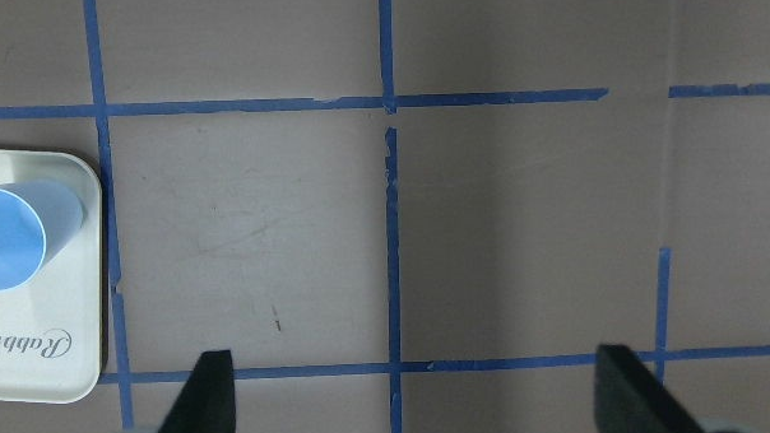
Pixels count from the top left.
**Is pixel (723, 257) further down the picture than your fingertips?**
no

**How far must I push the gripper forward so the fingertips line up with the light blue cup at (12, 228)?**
about 32.3 centimetres

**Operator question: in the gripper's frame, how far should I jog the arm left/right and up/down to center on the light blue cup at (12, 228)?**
left by 30.8 centimetres, then down by 4.6 centimetres

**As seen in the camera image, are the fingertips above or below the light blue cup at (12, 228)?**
below

